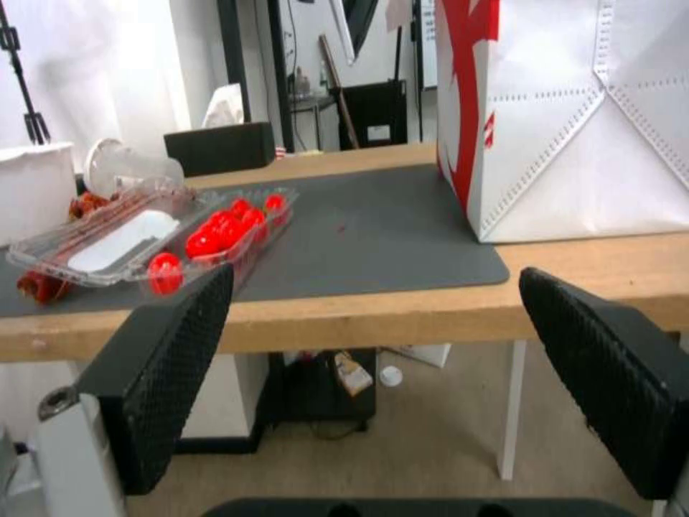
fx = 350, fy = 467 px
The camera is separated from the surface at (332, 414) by 122.7 cm.
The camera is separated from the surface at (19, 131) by 94.0 cm.
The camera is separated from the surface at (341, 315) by 25.1 cm.
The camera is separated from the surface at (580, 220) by 29.6 cm.
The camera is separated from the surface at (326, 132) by 216.4 cm.
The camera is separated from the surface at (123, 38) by 84.8 cm.
